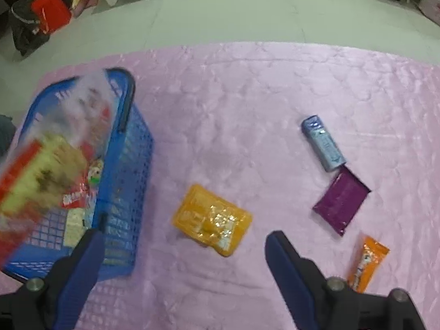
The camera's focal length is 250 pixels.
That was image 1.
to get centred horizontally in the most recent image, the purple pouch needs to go left.
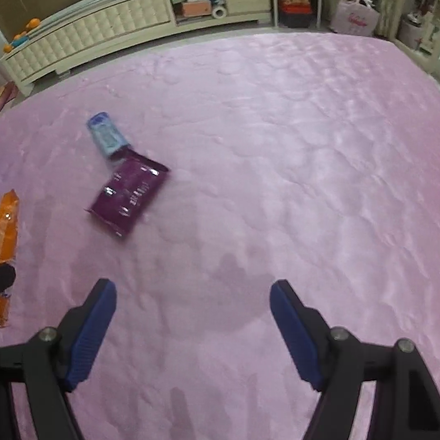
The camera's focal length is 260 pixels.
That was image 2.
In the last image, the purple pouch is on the left.
